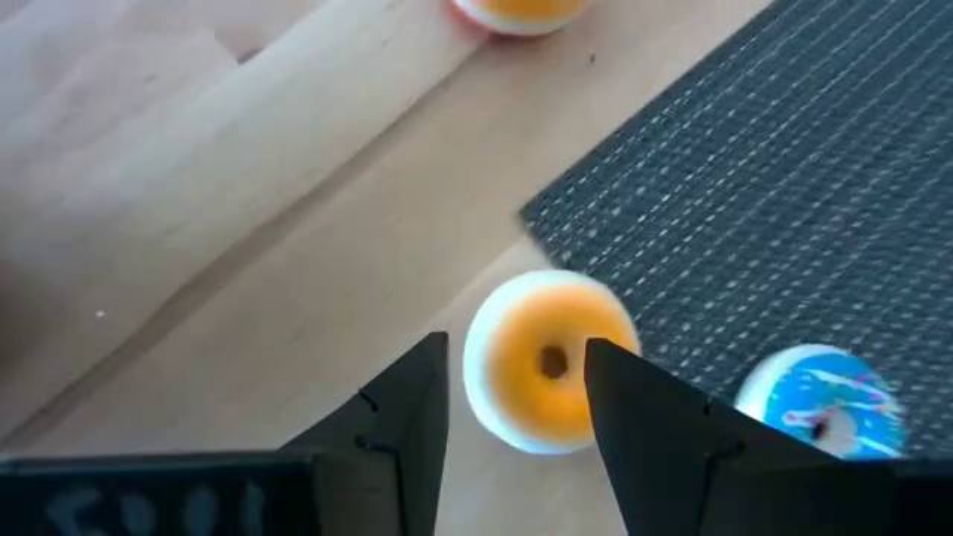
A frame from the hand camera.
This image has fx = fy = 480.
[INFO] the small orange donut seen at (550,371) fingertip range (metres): 0.027
